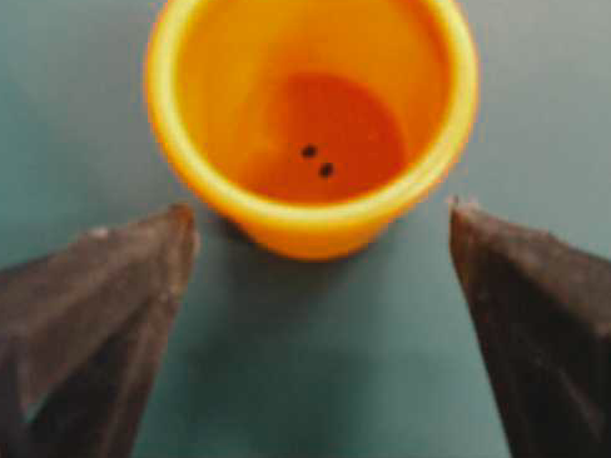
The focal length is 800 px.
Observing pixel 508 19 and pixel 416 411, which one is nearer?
pixel 416 411

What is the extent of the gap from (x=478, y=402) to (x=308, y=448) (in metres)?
0.042

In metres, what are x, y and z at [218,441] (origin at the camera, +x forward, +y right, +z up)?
(0.188, -0.020, -0.049)

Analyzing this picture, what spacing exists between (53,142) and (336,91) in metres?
0.074

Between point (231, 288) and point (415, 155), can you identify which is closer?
point (415, 155)

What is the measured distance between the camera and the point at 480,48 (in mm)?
209

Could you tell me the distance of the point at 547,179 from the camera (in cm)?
20.1

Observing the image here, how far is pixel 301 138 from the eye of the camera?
203mm

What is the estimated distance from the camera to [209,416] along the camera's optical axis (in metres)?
0.189

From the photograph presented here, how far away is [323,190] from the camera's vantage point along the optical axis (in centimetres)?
20.0

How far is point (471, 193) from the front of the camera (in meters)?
0.200

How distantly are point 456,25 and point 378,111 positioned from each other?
5.4 cm

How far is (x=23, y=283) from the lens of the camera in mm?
102

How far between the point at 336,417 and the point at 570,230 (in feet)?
0.243

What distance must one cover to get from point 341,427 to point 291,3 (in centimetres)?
9.7

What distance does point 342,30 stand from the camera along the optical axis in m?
0.177

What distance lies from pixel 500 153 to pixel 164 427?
107 mm

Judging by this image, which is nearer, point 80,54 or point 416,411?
point 416,411

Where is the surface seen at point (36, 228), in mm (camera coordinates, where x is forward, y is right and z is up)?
(200, -67, 0)

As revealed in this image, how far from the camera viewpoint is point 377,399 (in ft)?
0.622

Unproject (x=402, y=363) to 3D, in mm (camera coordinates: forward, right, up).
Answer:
(192, 23, -32)
